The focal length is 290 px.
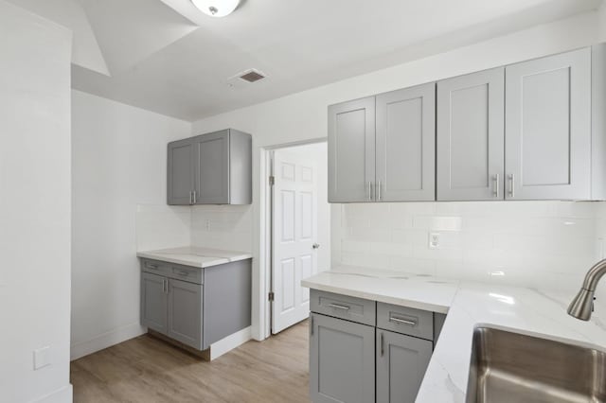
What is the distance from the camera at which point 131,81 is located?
2598mm

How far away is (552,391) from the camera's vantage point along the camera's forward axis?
1.02 m

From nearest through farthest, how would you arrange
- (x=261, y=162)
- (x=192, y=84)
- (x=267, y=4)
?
(x=267, y=4) → (x=192, y=84) → (x=261, y=162)

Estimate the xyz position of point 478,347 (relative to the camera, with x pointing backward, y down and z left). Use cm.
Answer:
(-116, 58, -70)

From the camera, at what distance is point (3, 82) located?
5.71ft

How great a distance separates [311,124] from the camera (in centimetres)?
275

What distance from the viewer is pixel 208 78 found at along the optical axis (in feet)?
8.36

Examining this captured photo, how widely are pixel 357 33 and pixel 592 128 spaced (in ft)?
4.48

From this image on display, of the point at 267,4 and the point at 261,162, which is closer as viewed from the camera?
the point at 267,4

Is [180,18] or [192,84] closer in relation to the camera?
[180,18]

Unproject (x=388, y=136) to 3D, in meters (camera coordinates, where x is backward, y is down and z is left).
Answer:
(-1.94, -0.43, -0.57)

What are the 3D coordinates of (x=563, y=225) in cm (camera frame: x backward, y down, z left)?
(-173, 14, -155)

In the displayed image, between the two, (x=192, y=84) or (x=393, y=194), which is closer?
(x=393, y=194)

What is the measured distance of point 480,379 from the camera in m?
1.10

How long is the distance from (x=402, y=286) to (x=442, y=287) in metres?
0.25

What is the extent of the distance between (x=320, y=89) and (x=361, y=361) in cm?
222

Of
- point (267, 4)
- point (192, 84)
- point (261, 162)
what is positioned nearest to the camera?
point (267, 4)

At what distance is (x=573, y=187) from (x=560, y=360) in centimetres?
83

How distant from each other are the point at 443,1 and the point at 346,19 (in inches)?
21.1

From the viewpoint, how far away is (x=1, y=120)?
173cm

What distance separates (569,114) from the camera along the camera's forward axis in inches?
56.8

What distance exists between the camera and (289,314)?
11.1 feet

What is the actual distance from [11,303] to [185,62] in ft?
6.40
